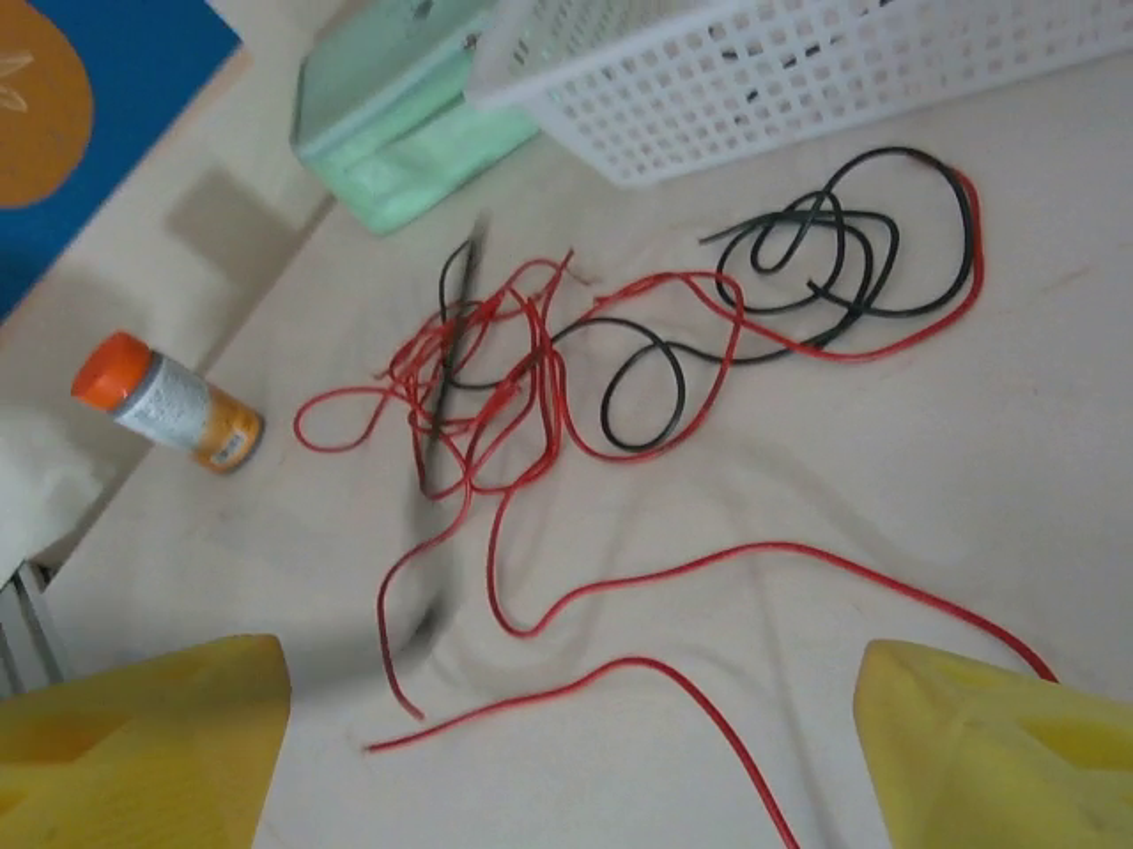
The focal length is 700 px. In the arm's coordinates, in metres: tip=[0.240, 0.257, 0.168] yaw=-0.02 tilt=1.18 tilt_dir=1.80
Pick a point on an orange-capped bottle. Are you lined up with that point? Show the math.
Orange-capped bottle: pixel (169, 404)
Going straight down, the gripper lands at: (841, 817)
Gap right in the picture ~ -0.352 m
Gap up in the picture ~ 0.245 m
Picture right, in the arm's axes = (cos(yaw), sin(yaw)) = (cos(-0.02), sin(-0.02)) = (1.000, -0.020)
Picture up, in the arm's axes = (-sin(yaw), cos(yaw)) = (0.020, 1.000)
Move = gap right * picture right + gap up * picture up = -0.352 * (1.000, -0.020) + 0.245 * (0.020, 1.000) = (-0.347, 0.252) m
Goal = tip + move = (0.240, 0.257) + (-0.347, 0.252) = (-0.107, 0.509) m
Length of the move = sqrt((-0.347)**2 + 0.252**2) = 0.429 m
Lined up (within 0.02 m)? 0.429 >= 0.02, so no
